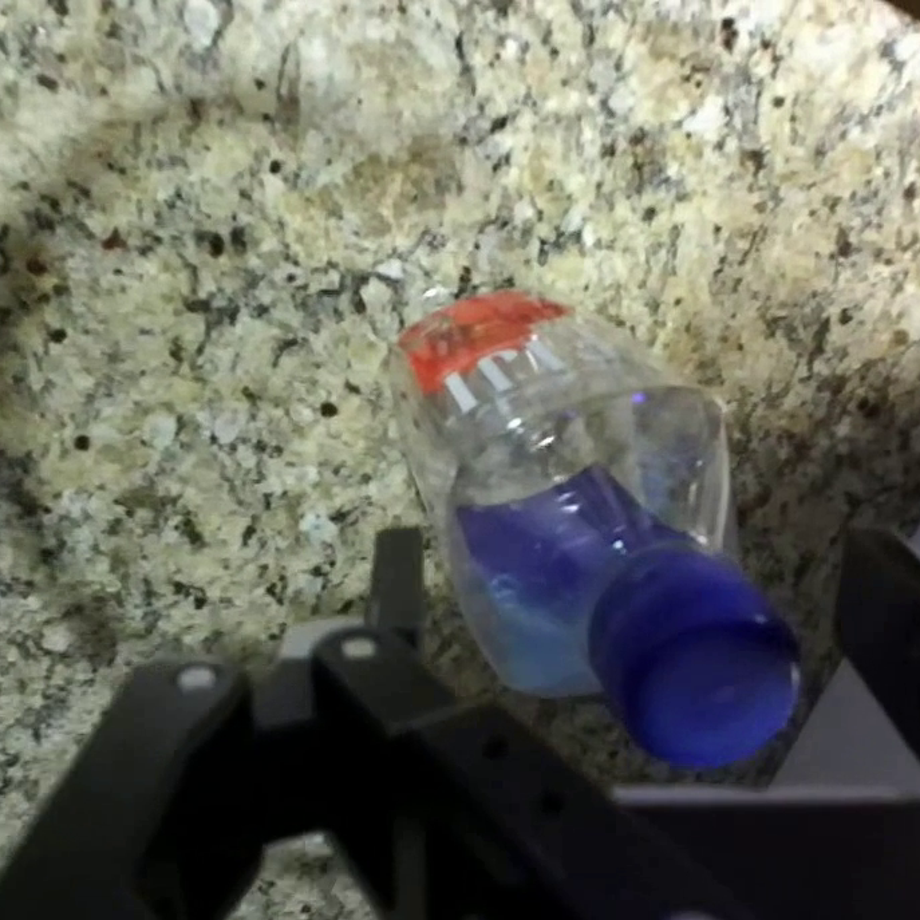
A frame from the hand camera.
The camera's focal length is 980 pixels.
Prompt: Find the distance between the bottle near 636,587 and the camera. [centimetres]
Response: 16

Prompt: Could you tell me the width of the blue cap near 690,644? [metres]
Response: 0.03

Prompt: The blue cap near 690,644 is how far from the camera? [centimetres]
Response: 15

